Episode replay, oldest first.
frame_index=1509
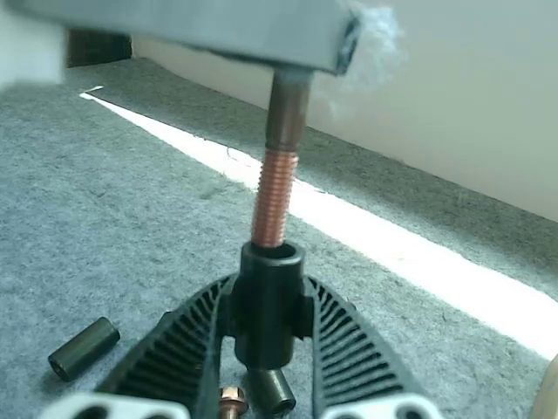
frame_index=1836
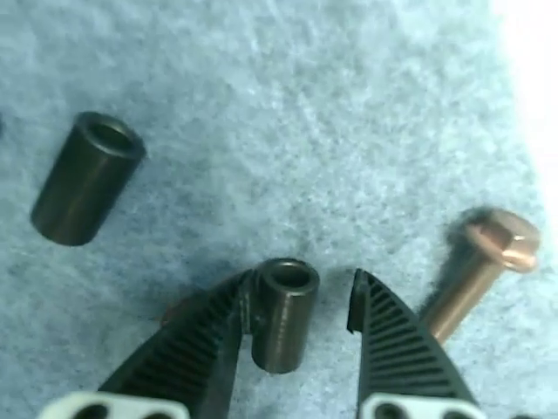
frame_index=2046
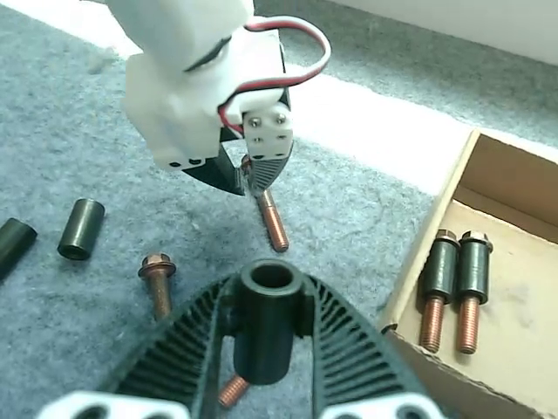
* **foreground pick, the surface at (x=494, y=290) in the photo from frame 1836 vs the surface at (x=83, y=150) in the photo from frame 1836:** The surface at (x=83, y=150) in the photo from frame 1836.
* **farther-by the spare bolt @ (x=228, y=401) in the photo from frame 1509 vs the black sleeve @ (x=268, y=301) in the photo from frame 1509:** 0.09 m.
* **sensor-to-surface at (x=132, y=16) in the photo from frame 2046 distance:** 0.13 m.
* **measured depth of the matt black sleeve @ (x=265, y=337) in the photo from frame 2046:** 0.11 m.
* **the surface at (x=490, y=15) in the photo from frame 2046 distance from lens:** 0.39 m.
